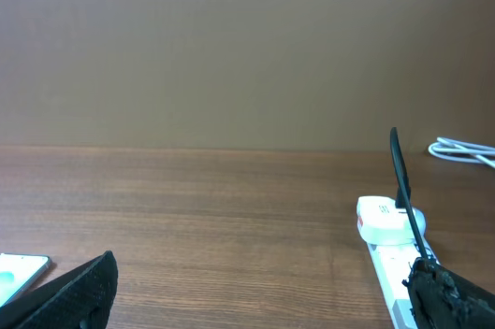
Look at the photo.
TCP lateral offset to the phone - left by 27.6 cm
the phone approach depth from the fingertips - 16.3 cm
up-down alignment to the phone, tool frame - down by 17.5 cm
